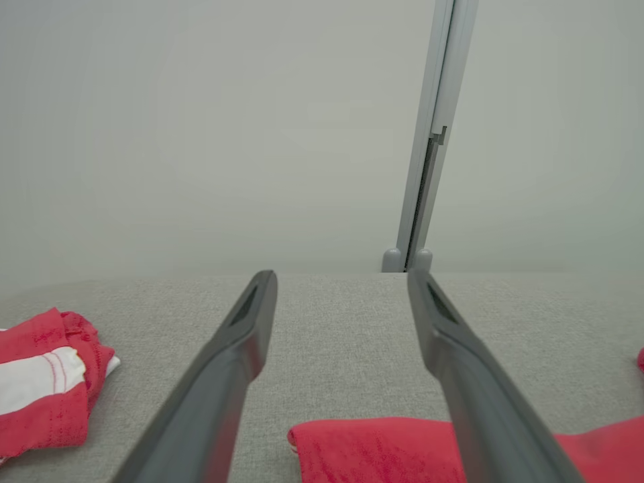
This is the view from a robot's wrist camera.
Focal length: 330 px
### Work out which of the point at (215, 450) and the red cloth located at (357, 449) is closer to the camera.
point at (215, 450)

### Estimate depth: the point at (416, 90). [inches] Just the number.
23.4

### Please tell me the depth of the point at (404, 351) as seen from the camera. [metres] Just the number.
0.270

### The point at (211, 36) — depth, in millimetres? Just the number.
546

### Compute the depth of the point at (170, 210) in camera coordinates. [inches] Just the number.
26.5

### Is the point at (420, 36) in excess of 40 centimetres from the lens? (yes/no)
yes

